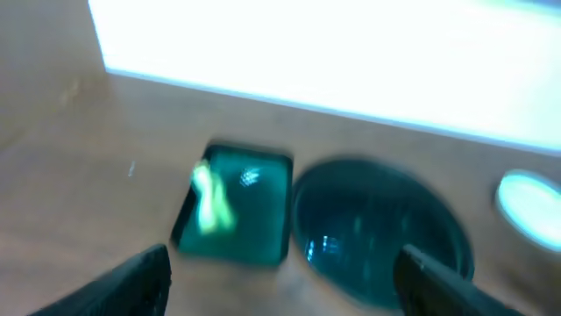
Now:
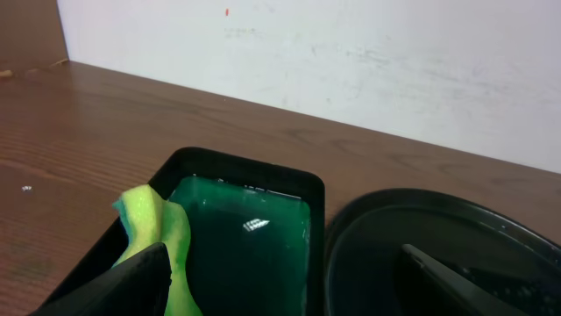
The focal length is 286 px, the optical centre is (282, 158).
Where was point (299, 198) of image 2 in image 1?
[280, 164]
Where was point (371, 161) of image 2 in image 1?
[328, 134]
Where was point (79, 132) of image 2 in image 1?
[141, 131]
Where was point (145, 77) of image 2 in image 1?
[165, 78]
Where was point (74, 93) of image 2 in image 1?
[124, 99]
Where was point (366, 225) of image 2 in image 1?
[318, 177]
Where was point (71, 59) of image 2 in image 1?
[107, 71]
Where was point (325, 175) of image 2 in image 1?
[297, 148]
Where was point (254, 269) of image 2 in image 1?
[258, 203]
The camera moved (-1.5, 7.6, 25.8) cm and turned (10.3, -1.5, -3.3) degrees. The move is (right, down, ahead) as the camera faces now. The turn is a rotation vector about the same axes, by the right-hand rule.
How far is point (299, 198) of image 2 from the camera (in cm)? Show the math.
Same point in image 1: (280, 164)
Lens distortion: small
Without the rotation = (280, 164) rotated by (-10.3, 1.5, 3.3) degrees = (286, 216)
Disparity in y = 216 - 198 = 18 px
Pixels from centre = 216 - 158 = 58 px
Depth = (focal length * move down - pixels from centre * move ahead) / disparity = (286 * 7.6 - 58 * 25.8) / 18 = (2173.6 - 1496.4) / 18 = 677.2 / 18 = 37.6 cm
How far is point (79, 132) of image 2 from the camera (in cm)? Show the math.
Same point in image 1: (141, 131)
Lens distortion: small
Without the rotation = (141, 131) rotated by (-10.3, 1.5, 3.3) degrees = (151, 175)
Disparity in x = 151 - 79 = 72 px
Pixels from centre = 151 - 282 = -131 px
Depth = (focal length * move right - pixels from centre * move ahead) / disparity = (286 * (-1.5) - (-131) * 25.8) / 72 = (-429 - (-3379.8)) / 72 = 2950.8 / 72 = 41.0 cm
